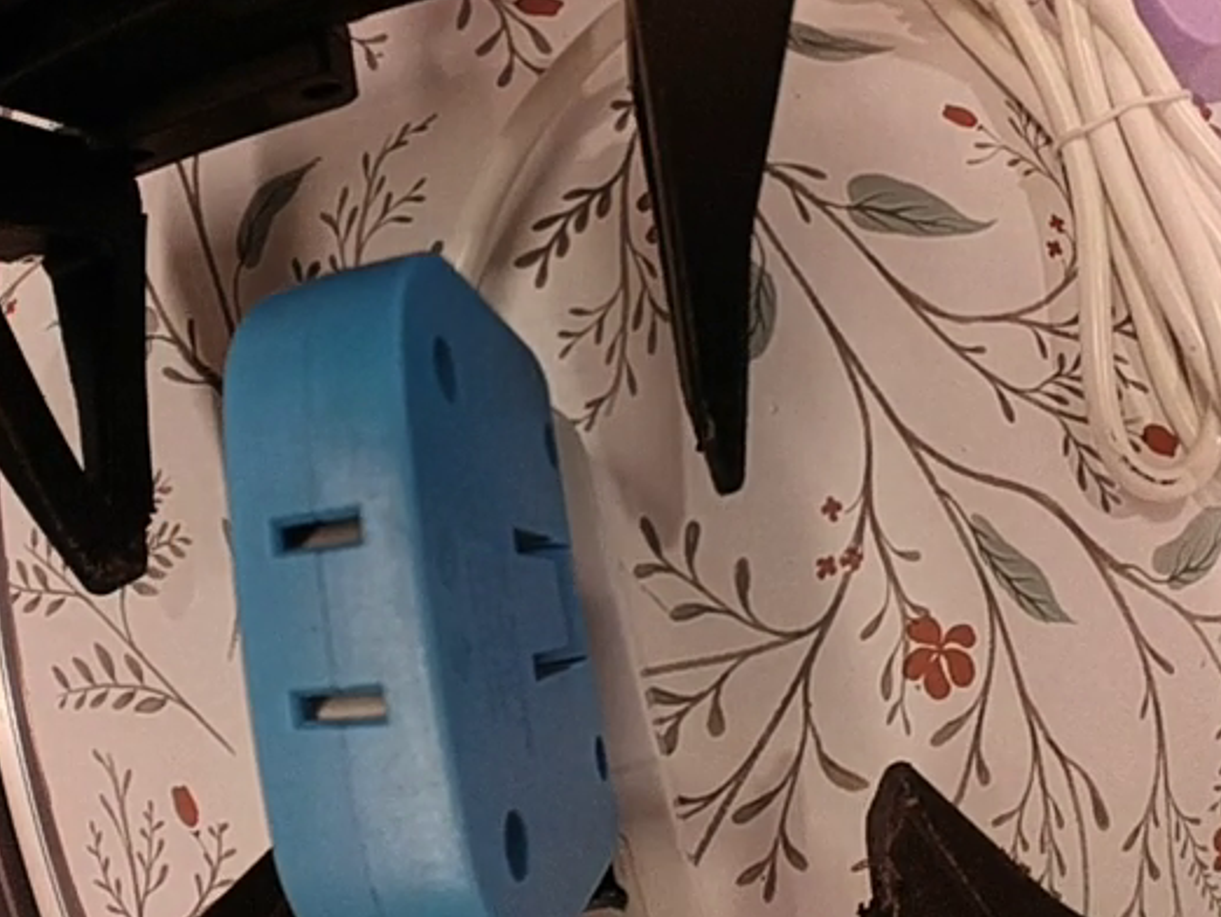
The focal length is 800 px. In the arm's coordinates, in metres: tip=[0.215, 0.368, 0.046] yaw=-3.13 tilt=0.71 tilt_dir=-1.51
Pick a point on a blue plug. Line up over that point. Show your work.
Blue plug: pixel (419, 686)
Where the gripper would land: (623, 814)
Offset right in the picture ≈ -0.012 m
Offset up in the picture ≈ 0.020 m
Picture right, in the arm's axes = (cos(yaw), sin(yaw)) = (cos(-3.13), sin(-3.13)) = (-1.000, -0.012)
Picture up, in the arm's axes = (-sin(yaw), cos(yaw)) = (0.012, -1.000)
Move = offset right × picture right + offset up × picture up = -0.012 × (-1.000, -0.012) + 0.020 × (0.012, -1.000) = (0.012, -0.020) m
New position = tip + move = (0.215, 0.368) + (0.012, -0.020) = (0.227, 0.348) m
Length of the move = √(0.012² + (-0.020)²) = 0.023 m
Lined up already (within 0.02 m)? 0.023 ≥ 0.02, so no
